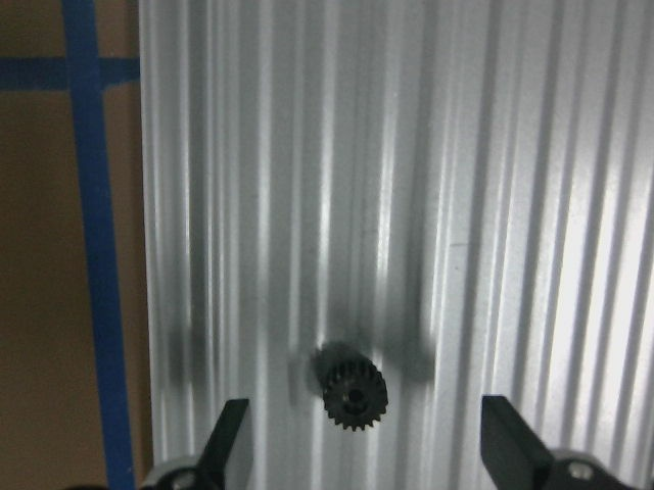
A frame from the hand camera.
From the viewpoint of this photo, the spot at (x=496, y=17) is 14.9 cm away.
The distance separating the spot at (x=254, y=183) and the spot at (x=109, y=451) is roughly 11.2 cm.
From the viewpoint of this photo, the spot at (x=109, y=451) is 17.2 cm away.
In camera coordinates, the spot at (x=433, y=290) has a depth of 16.4 cm.
